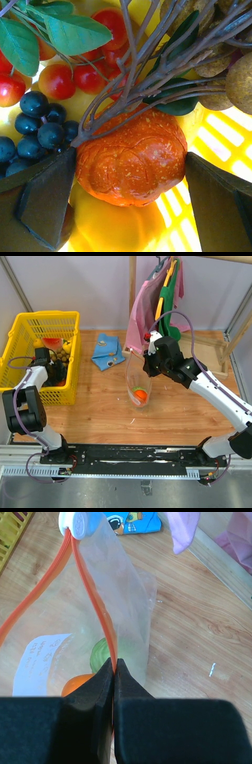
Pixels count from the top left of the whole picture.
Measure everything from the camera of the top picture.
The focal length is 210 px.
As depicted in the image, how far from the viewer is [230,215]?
0.250 feet

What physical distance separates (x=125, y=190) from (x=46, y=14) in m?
0.10

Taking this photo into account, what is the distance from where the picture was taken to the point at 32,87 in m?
0.15

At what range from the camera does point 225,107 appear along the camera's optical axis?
12.7 centimetres

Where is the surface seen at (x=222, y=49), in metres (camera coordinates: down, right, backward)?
(-0.035, 0.045, -0.093)

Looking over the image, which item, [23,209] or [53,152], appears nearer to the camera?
[23,209]

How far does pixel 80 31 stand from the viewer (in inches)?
3.64

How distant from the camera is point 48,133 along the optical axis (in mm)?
142

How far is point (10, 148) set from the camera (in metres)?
0.14

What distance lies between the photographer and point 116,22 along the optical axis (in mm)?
122

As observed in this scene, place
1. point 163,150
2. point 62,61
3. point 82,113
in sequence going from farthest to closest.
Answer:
point 82,113
point 62,61
point 163,150

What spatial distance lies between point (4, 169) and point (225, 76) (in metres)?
0.15

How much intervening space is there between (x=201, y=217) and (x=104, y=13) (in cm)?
12.8

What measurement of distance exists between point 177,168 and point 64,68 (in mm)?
99

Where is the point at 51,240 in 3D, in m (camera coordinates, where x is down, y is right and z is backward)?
(0.058, -0.038, -0.103)

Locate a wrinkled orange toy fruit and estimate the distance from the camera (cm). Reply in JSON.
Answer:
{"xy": [130, 158], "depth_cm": 11.5}

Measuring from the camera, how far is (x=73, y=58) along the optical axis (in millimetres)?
138

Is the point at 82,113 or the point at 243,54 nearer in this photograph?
the point at 243,54
